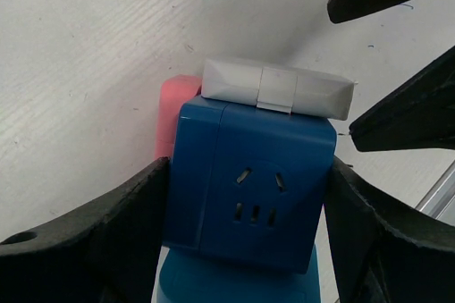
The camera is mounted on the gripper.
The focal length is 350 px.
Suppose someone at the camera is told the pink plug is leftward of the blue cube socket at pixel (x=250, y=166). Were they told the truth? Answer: yes
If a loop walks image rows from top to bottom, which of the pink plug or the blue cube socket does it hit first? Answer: the pink plug
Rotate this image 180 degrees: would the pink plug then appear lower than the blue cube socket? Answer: yes
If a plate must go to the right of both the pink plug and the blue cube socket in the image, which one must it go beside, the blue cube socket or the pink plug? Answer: the blue cube socket
